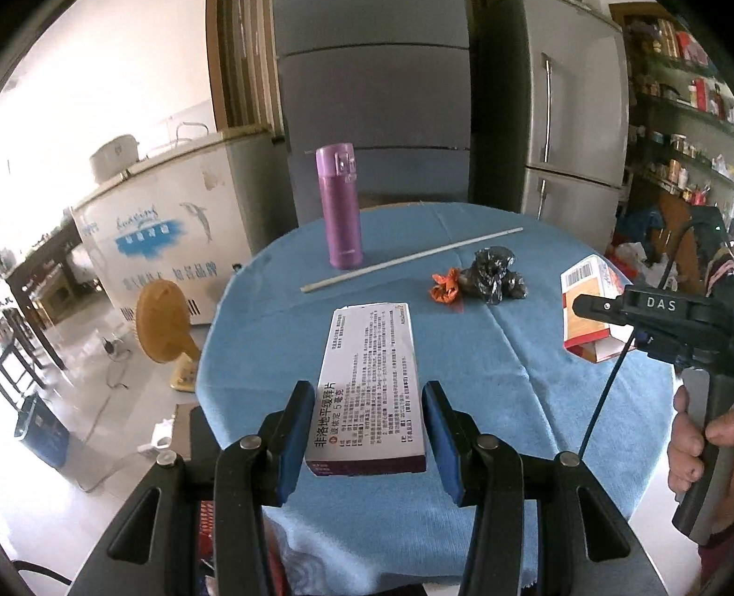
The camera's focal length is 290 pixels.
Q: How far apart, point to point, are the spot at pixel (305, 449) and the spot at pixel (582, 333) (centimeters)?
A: 19.8 centimeters
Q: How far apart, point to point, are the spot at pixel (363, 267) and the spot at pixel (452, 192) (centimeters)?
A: 53.5 centimeters
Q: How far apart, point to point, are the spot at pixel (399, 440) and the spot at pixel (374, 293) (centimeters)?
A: 36.8 centimeters
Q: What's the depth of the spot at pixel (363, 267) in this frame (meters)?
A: 0.522 meters
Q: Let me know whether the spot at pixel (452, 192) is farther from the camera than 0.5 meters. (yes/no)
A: yes
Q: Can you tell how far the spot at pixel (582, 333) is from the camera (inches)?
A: 6.6 inches
